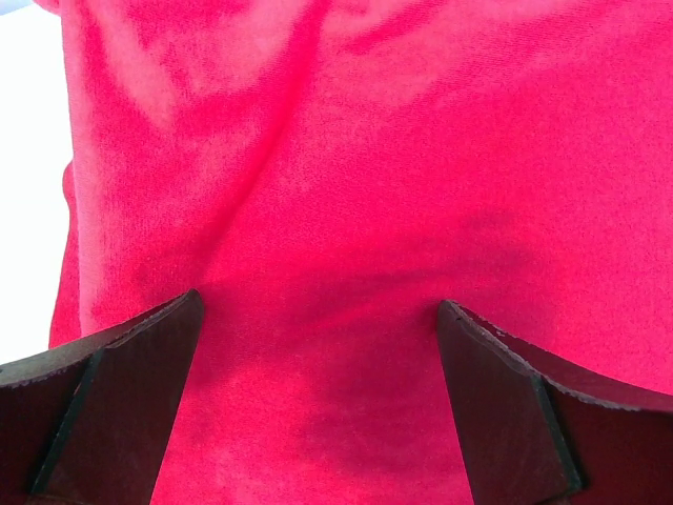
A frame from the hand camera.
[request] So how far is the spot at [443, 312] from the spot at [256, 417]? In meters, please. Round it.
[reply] ~0.08 meters
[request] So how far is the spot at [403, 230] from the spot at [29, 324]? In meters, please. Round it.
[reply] ~0.14 meters
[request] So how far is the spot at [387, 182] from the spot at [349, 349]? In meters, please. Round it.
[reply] ~0.06 meters
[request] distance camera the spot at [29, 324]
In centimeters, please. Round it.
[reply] ~15 centimeters
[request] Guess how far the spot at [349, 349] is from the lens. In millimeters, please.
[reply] ~150 millimeters
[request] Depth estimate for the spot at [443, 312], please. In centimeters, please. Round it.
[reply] ~14 centimeters
